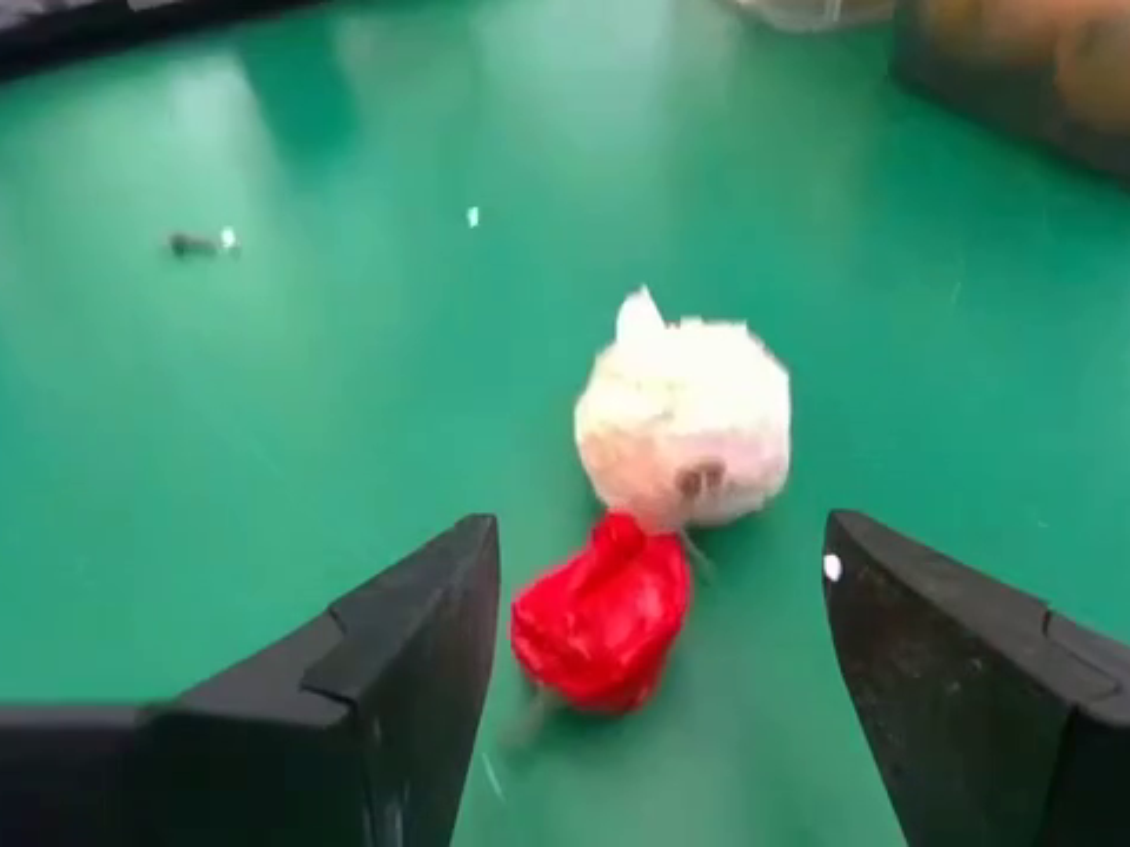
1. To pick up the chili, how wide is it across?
about 1.0 inches
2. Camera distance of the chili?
about 5.1 inches
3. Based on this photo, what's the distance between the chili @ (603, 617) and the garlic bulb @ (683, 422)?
about 1.5 inches
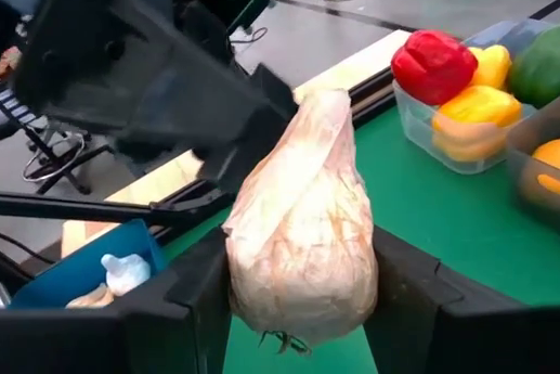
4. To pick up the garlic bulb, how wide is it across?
about 1.5 inches
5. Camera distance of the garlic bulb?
about 3.2 inches
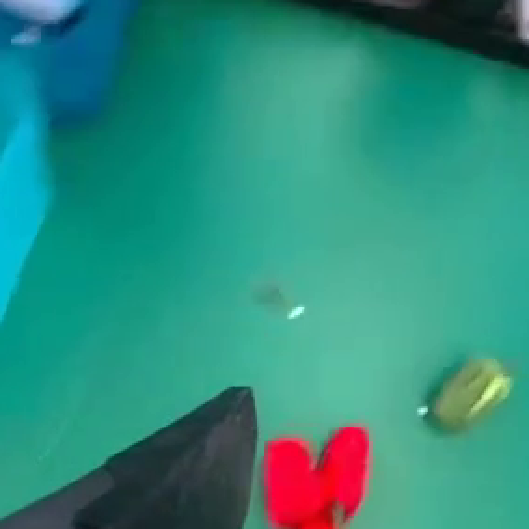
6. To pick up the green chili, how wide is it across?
about 0.9 inches
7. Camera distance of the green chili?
about 11.0 inches
